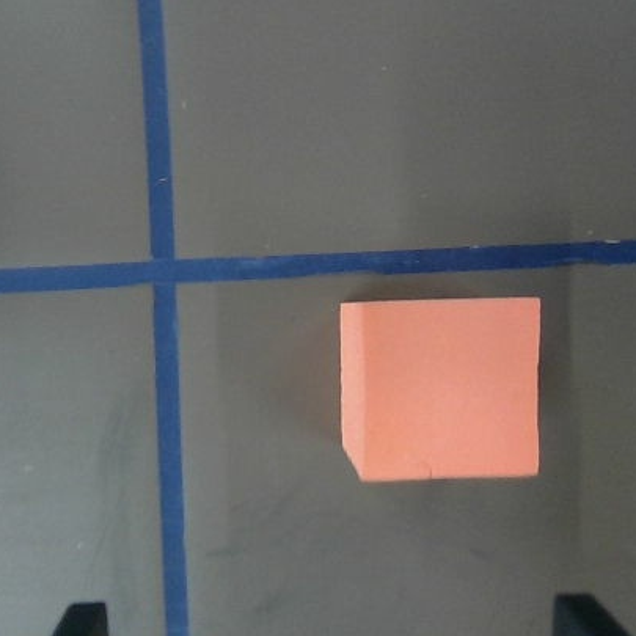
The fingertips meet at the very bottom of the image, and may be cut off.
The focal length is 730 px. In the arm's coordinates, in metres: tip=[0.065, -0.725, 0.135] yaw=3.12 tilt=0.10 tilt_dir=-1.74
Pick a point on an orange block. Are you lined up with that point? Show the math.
Orange block: pixel (437, 372)
Spot straight below the gripper: (298, 488)
Gap right in the image ~ 0.044 m
Gap up in the image ~ 0.049 m
Image right, in the arm's axes = (cos(yaw), sin(yaw)) = (cos(3.12), sin(3.12)) = (-1.000, 0.022)
Image up, in the arm's axes = (-sin(yaw), cos(yaw)) = (-0.022, -1.000)
Move = gap right * image right + gap up * image up = 0.044 * (-1.000, 0.022) + 0.049 * (-0.022, -1.000) = (-0.045, -0.048) m
Goal = tip + move = (0.065, -0.725) + (-0.045, -0.048) = (0.020, -0.773) m
Length of the move = sqrt((-0.045)**2 + (-0.048)**2) = 0.066 m
Lined up (within 0.02 m)? 0.066 >= 0.02, so no
